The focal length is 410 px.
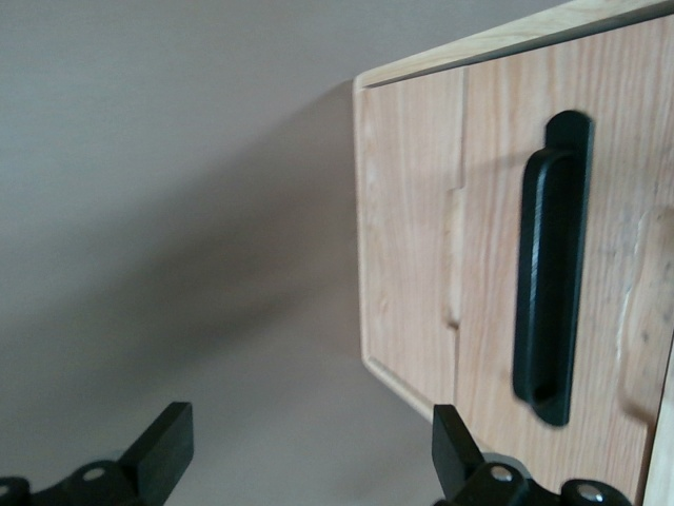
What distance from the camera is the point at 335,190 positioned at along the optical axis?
46.6 centimetres

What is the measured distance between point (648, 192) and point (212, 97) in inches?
13.90

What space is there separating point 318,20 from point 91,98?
22.9cm

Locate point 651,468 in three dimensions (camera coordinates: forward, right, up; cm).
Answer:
(22.3, 17.1, -11.5)

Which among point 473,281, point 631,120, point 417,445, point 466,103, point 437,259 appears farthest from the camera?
point 417,445

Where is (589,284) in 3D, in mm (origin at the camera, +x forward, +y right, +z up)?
(239, 147, -15)

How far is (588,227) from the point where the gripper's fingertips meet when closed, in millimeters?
185

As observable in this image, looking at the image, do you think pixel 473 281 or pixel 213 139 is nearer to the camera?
pixel 473 281

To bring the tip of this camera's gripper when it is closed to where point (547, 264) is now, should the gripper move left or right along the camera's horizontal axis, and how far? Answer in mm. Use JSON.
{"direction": "right", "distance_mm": 136}

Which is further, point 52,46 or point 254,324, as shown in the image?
point 254,324

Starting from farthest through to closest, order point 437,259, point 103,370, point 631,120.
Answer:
point 103,370 → point 437,259 → point 631,120

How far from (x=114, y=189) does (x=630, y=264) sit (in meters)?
0.392

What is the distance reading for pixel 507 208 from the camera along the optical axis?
28.1cm

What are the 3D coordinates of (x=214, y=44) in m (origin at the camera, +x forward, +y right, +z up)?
(0.379, -0.117, 0.200)

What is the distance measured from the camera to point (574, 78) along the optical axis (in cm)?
22.8

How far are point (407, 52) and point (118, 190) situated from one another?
34.2 centimetres

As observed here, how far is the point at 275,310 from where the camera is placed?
1.525ft

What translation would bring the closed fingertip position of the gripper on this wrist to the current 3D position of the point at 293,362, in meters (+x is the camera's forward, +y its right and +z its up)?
(0.325, -0.044, -0.071)

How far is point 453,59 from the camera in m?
0.302

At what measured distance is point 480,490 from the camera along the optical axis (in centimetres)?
9.6

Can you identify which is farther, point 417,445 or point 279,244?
point 417,445

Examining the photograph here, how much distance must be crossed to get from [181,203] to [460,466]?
355mm

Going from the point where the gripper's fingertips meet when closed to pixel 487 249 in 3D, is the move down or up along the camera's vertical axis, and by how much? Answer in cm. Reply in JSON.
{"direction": "up", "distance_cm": 5.9}

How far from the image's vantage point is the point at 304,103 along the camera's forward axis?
429 millimetres

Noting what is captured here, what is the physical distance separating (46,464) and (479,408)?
398mm

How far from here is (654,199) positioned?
203mm

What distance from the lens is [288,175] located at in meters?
0.437
